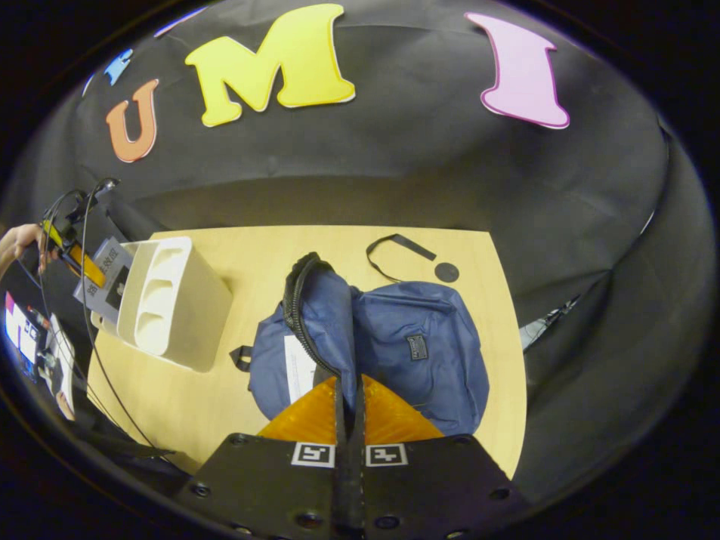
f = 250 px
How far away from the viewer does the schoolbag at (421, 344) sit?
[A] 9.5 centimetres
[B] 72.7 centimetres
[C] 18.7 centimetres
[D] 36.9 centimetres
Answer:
D
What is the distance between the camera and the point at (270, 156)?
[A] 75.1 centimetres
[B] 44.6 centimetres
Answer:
B
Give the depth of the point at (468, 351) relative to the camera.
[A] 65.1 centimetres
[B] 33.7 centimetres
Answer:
B
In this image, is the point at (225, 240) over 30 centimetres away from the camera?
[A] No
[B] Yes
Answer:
B
